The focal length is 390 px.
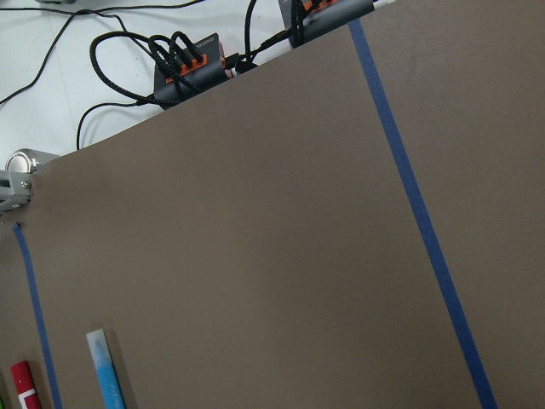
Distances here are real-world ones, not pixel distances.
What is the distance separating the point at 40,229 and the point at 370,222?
349mm

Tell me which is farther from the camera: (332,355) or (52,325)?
(52,325)

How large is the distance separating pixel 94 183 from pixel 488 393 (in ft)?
1.30

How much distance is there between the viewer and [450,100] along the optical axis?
306 millimetres

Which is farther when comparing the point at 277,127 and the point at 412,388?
the point at 277,127

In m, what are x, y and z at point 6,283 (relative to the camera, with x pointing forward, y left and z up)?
(0.440, 0.299, -0.090)

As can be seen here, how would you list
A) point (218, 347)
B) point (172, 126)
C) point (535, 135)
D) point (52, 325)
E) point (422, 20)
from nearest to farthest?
1. point (535, 135)
2. point (422, 20)
3. point (218, 347)
4. point (172, 126)
5. point (52, 325)

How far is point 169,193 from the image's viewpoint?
380 mm

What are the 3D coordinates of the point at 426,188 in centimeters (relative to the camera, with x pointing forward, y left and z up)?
(30.7, -12.0, 1.1)

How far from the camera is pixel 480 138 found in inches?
11.70

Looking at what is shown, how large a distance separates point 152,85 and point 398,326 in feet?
1.38

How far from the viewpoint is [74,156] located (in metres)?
0.41

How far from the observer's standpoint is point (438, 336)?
29.8cm

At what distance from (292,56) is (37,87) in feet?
1.45

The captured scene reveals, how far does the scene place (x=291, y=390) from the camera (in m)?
0.33

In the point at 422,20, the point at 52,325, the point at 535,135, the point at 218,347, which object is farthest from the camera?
the point at 52,325

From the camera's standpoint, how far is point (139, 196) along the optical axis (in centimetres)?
39.0

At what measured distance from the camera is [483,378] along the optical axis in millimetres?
287

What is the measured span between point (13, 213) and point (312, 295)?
0.35 meters

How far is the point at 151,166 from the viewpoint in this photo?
1.273 ft

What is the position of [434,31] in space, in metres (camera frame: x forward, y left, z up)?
(0.312, -0.129, 0.136)

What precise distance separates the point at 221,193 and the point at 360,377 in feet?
0.64

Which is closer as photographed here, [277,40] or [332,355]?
[332,355]
